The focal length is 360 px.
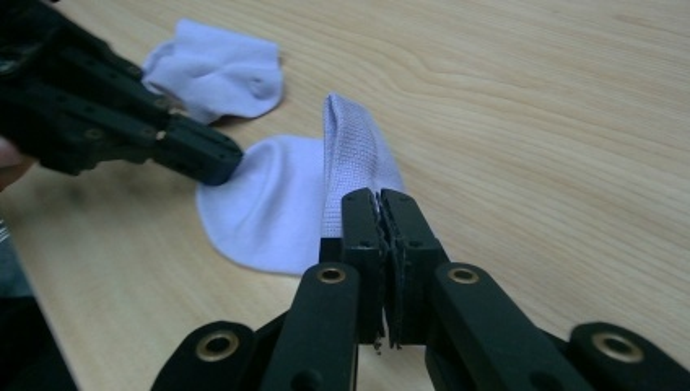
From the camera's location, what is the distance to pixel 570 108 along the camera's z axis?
0.192 meters

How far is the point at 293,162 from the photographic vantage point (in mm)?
196

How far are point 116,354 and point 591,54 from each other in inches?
11.82

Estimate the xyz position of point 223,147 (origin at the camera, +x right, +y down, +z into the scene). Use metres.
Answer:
(-0.065, -0.026, 0.190)

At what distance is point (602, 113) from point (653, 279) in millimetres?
93

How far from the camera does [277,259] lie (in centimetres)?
16.5

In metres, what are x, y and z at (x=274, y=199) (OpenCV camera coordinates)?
(-0.036, 0.002, 0.183)

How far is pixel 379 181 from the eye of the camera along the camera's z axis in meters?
0.135

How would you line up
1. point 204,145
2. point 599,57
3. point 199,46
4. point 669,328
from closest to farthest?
point 669,328
point 204,145
point 599,57
point 199,46

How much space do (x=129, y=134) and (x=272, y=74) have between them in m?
0.103

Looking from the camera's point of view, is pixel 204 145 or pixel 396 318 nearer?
pixel 396 318

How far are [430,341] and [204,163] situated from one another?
149mm

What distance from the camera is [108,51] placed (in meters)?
0.178

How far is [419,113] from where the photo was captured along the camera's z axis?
8.23 inches

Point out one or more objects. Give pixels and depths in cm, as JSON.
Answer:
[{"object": "sock", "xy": [215, 69], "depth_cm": 24.9}]

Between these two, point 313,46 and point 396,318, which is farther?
point 313,46

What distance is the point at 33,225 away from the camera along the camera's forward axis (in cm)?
20.9

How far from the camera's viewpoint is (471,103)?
8.13 inches
